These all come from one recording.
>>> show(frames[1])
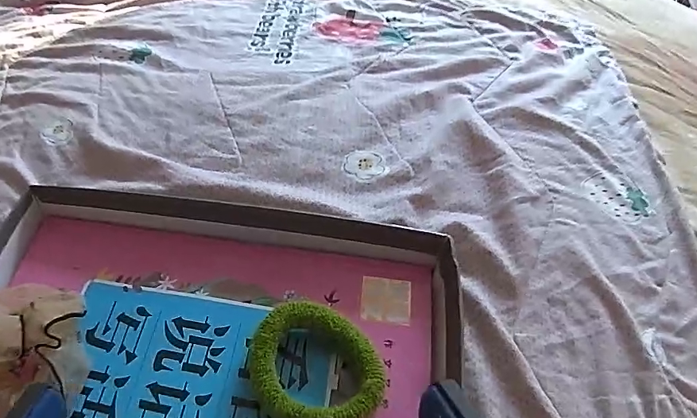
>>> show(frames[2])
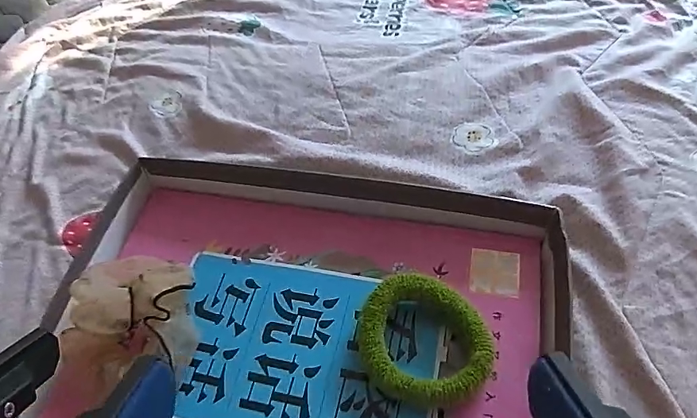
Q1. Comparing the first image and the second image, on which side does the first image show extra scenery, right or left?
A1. Right.

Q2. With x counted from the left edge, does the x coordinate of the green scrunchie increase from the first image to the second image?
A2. Yes.

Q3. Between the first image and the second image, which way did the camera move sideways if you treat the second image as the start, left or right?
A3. Right.

